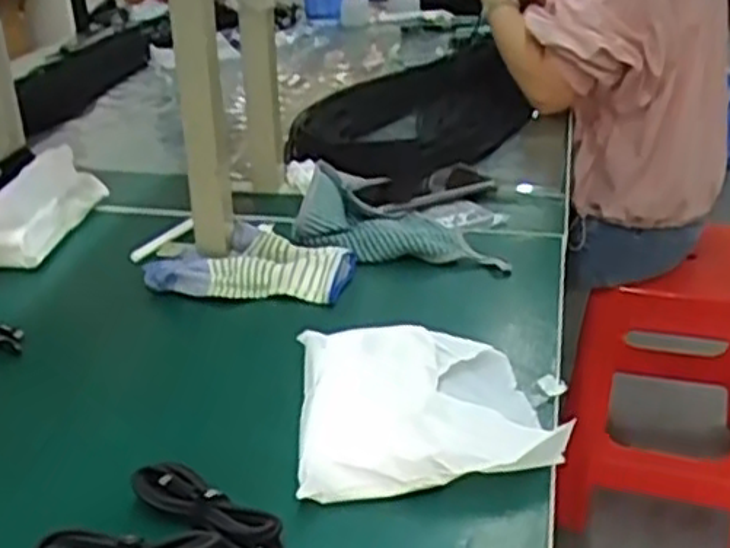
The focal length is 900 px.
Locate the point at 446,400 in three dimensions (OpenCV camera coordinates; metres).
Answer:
(0.058, 0.089, 0.633)

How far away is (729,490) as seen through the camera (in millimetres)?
1503

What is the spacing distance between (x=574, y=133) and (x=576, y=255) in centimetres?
25.9

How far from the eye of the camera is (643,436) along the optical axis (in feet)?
6.66

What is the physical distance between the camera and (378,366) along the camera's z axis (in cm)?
63.6

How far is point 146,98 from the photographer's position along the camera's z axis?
140.0cm

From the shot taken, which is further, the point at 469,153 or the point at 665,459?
the point at 665,459

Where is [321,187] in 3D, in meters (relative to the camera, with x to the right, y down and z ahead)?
(-0.045, -0.089, 0.920)

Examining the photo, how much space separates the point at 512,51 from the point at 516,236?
14.33 inches

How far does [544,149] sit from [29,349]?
62.6 centimetres

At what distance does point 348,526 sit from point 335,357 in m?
0.15

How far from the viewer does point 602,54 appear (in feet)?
3.37

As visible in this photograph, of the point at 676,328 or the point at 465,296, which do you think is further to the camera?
the point at 676,328

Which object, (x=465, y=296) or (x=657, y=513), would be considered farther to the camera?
(x=657, y=513)

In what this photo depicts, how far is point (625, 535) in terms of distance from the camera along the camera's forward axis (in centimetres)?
149.3

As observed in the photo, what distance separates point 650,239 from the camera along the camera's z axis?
4.499 ft

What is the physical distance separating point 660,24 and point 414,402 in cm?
61.9

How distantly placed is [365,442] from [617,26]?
0.63 m

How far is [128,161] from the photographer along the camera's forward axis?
123.9 centimetres

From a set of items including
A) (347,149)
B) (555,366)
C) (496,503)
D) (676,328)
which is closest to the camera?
(496,503)

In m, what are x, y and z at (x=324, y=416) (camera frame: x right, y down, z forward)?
(-0.027, 0.094, 0.592)

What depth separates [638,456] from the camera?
5.037 feet

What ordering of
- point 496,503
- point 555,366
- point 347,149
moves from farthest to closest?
1. point 347,149
2. point 555,366
3. point 496,503
